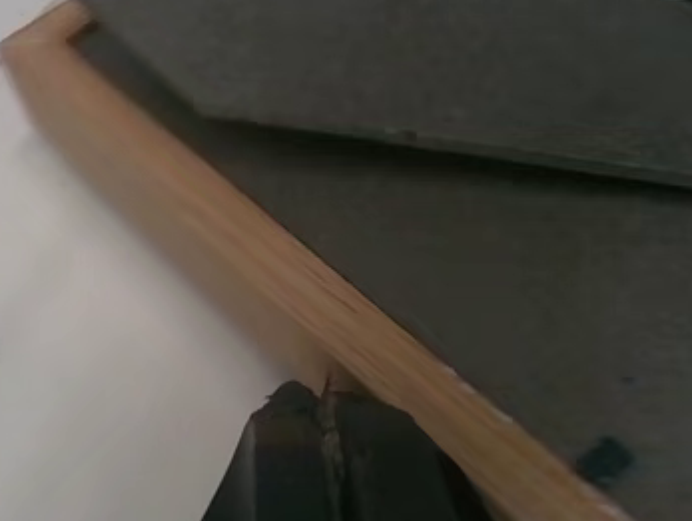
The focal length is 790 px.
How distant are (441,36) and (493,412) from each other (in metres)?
0.06

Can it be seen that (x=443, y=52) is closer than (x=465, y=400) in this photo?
No

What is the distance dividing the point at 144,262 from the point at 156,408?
0.095 ft

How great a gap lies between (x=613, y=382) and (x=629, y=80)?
5.0 cm

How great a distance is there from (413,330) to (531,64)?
0.05m

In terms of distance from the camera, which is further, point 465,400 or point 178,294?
point 178,294

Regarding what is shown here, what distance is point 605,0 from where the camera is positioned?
0.14 m

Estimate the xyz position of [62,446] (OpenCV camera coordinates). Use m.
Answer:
(-0.047, 0.031, 0.124)

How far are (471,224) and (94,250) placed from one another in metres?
0.07

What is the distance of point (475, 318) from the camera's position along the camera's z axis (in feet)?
0.33

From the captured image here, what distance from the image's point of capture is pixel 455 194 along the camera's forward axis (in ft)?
0.37

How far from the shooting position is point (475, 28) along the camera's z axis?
0.13m

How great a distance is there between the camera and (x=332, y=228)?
0.355ft

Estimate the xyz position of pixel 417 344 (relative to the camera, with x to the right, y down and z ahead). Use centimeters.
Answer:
(0.8, 1.0, 9.5)

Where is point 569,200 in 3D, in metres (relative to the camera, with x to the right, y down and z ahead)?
(0.030, -0.008, 0.113)

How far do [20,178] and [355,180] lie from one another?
0.08 m

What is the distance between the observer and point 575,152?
112 mm

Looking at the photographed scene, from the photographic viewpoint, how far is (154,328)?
135 mm

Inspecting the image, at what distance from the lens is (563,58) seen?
125 mm

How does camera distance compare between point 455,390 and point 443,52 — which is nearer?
point 455,390

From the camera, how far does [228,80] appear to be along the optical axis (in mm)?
112
